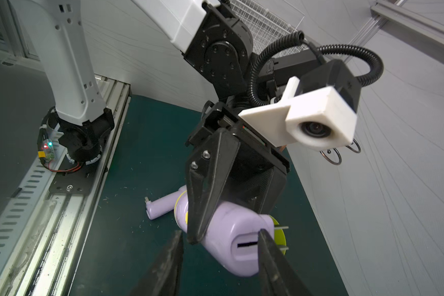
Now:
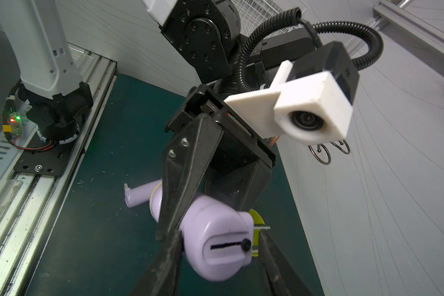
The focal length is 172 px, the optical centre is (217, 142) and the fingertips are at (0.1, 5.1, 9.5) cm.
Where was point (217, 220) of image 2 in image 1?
[241, 221]
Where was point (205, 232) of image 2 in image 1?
[232, 232]
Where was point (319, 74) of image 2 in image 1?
[323, 88]
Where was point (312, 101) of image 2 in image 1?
[318, 113]
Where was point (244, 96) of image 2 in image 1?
[257, 110]
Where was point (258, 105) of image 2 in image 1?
[270, 118]
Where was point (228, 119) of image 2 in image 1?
[243, 131]
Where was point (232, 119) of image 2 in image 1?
[247, 131]
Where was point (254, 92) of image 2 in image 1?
[266, 106]
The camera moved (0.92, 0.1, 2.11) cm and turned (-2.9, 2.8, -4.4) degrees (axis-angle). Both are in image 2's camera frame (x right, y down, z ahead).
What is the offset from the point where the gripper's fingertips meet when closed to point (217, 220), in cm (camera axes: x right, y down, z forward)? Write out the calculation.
Same point in image 1: (241, 221)
Lens distortion: small
Corrected for the turn = (241, 221) rotated by (2.9, -2.8, 4.4) degrees = (226, 212)
Shift in x = 226 − 217 = 9 px, too small to triangulate
Estimated depth ≈ 8.6 cm
Right of the camera ≈ 0.0 cm
Down from the camera ≈ 3.7 cm
Offset = (right, down, depth) − fingertips = (0.0, 3.7, 8.6) − (0.1, 5.1, 9.5) = (-0.1, -1.4, -0.9) cm
Between the fingers? maybe
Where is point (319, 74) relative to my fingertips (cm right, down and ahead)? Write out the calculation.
Same point in image 1: (323, 88)
Lens distortion: small
Corrected for the turn = (323, 88) rotated by (2.9, -2.8, 4.4) degrees = (317, 88)
Shift in y = 88 − 74 = 14 px
Pixels from centre = 88 − 142 = -54 px
Depth = (focal length × move down − pixels from centre × move ahead) ÷ shift = (172 × 0.1 − (-54) × 2.11) ÷ 14 = (17.2 − (-113.94)) ÷ 14 = 131.14 ÷ 14 = 9.4 cm
Right of the camera ≈ 5.5 cm
Down from the camera ≈ -3.5 cm
Offset = (right, down, depth) − fingertips = (5.5, -3.5, 9.4) − (0.1, 5.1, 9.5) = (5.4, -8.6, -0.1) cm
Between the fingers? no
